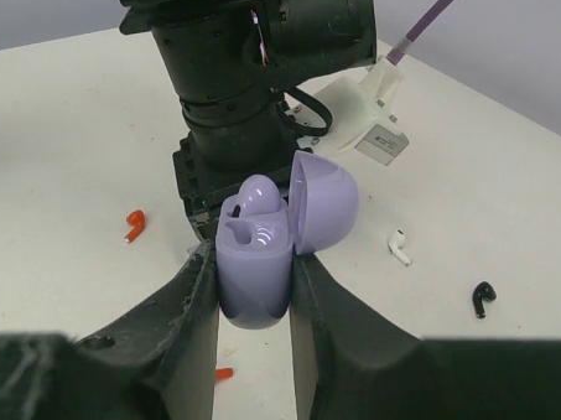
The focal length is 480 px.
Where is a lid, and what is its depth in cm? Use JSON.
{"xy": [323, 198], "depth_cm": 11.9}
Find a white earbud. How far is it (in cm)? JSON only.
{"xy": [395, 248], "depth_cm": 41.5}
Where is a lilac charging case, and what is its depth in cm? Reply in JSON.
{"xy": [256, 285], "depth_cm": 11.9}
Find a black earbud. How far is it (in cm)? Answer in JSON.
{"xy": [482, 294], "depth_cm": 38.2}
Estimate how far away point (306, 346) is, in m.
0.096
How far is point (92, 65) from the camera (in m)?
0.632
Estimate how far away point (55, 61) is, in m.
0.631
